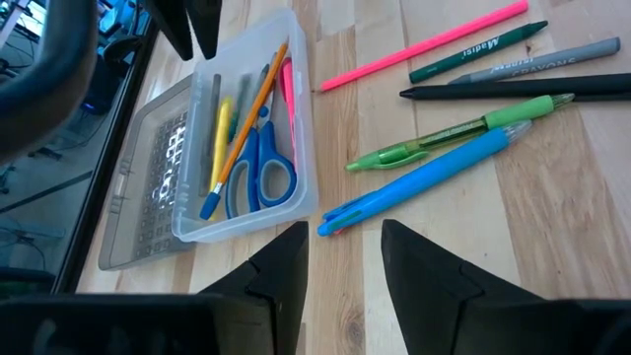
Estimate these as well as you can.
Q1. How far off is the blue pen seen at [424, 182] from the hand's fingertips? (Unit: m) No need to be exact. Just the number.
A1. 0.11

